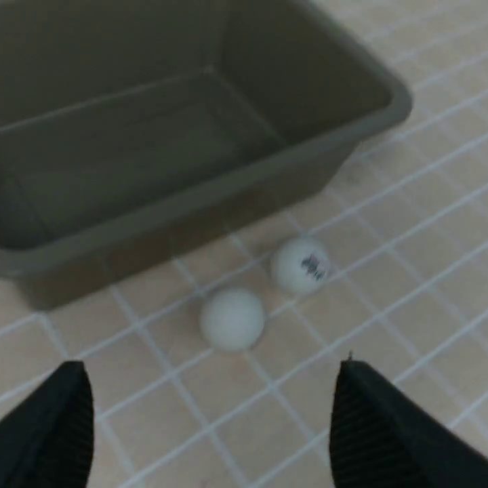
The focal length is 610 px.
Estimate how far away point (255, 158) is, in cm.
50.9
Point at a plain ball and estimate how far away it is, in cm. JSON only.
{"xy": [234, 314], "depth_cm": 37.5}
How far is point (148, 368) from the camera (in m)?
0.375
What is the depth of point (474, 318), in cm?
44.1
